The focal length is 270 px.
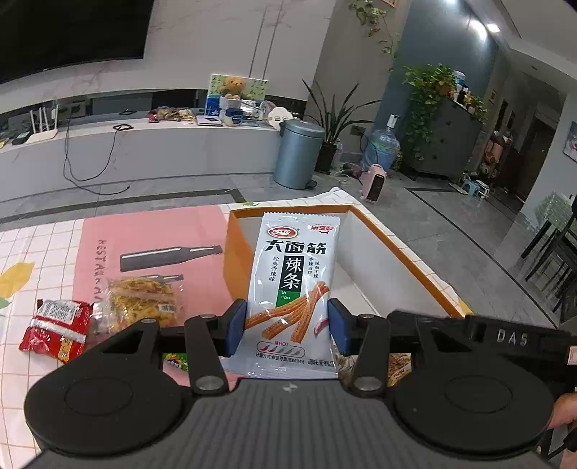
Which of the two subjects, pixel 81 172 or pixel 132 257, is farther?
pixel 81 172

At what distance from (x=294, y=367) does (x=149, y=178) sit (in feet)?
5.100

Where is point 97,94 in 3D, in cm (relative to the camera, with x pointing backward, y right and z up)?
(-109.7, -115.5, 87.5)

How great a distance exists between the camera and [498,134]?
355.3 centimetres

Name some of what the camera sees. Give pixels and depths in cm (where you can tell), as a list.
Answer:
- white snack packet (294, 285)
- pink mat (152, 231): 44.5 cm

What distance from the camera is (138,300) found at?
0.883 ft

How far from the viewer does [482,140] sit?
3415 mm

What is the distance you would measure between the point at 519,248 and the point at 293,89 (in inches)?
104.35

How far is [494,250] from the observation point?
177.6 cm

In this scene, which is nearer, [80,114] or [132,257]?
[132,257]

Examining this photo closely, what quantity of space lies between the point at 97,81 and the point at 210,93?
74.2cm

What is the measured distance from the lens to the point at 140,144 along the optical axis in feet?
4.008

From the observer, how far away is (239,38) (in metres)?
1.297

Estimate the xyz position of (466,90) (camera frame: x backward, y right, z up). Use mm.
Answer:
(-2365, 2136, 1845)

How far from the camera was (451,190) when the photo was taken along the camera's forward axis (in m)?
2.795

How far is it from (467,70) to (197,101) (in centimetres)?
314.9

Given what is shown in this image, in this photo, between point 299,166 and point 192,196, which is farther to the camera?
point 299,166

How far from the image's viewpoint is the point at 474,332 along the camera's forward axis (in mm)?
127
